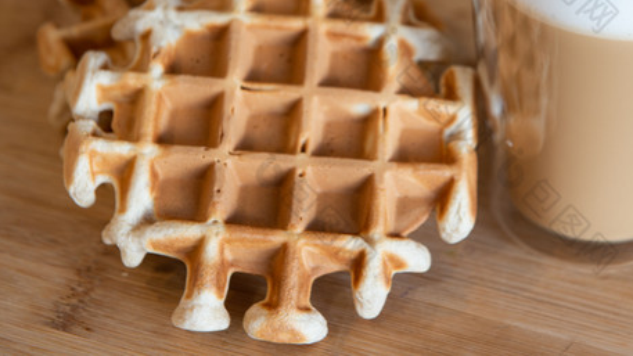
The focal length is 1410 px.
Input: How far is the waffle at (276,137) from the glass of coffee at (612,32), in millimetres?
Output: 105 mm
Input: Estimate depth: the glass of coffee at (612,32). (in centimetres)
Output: 38.0 cm
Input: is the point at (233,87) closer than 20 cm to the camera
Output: no
